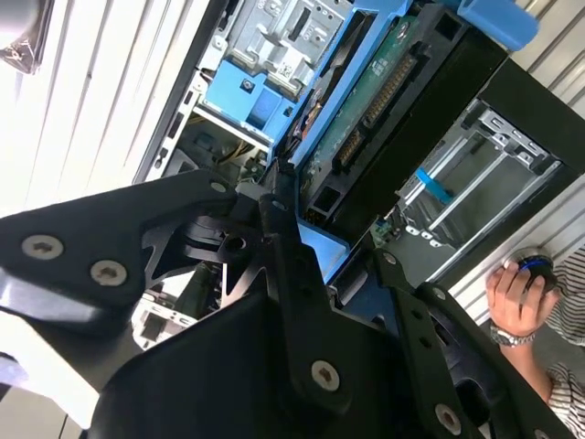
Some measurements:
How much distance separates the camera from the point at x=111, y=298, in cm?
6.4 centimetres

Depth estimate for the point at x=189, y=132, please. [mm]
493 millimetres

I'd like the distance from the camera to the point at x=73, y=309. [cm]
6.2 centimetres

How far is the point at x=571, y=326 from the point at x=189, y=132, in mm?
984 millimetres

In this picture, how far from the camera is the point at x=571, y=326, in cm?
87.4 centimetres

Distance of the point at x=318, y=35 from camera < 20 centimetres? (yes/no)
no

